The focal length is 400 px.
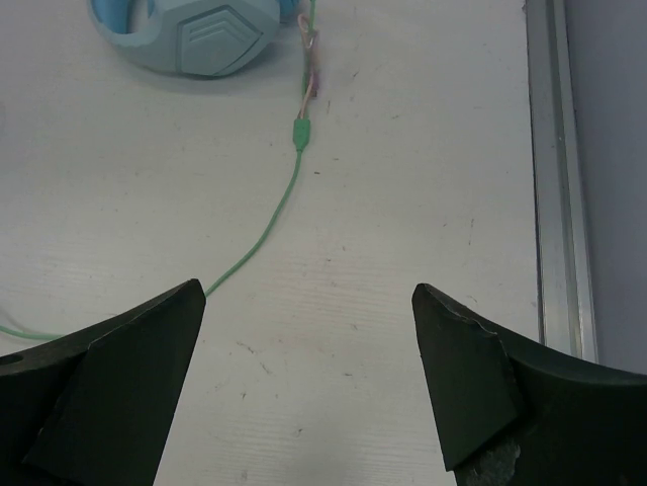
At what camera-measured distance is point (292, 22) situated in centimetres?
39.8

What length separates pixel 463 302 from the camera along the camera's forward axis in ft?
1.052

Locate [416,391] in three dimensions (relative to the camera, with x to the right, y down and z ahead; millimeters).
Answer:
(71, 110, 304)

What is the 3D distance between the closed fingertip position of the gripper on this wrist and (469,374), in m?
0.070

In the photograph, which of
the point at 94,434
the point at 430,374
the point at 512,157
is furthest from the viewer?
the point at 512,157

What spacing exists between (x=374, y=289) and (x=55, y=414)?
27.2 cm

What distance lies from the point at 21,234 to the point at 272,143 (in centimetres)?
23.9

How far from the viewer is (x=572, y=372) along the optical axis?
0.225 feet

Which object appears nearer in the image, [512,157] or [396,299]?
[396,299]

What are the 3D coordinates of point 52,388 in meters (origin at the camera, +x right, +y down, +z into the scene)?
(-0.047, 0.024, 0.068)

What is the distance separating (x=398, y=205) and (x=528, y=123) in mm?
146

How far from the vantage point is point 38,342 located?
0.324 metres

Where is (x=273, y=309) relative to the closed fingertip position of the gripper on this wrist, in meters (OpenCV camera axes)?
(-0.035, 0.033, 0.175)

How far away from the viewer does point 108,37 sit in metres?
0.349

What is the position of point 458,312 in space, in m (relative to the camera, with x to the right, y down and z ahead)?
(0.038, 0.018, 0.111)

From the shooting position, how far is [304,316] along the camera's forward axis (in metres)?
0.322

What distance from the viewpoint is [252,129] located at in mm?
369

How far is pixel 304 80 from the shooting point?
37.9 centimetres

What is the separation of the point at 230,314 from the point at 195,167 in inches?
5.47

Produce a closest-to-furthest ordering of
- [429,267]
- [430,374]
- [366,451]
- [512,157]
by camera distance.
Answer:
1. [430,374]
2. [366,451]
3. [429,267]
4. [512,157]

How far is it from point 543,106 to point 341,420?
33.8 cm

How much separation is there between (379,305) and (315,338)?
5.8 cm

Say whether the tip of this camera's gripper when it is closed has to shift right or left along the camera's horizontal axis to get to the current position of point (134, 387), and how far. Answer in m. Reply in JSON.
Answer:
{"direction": "left", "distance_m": 0.041}

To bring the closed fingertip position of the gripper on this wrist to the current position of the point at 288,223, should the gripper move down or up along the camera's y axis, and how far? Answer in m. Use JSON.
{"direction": "up", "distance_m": 0.039}

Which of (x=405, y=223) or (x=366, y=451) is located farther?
(x=405, y=223)

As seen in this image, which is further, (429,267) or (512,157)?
(512,157)

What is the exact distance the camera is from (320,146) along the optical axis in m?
0.361
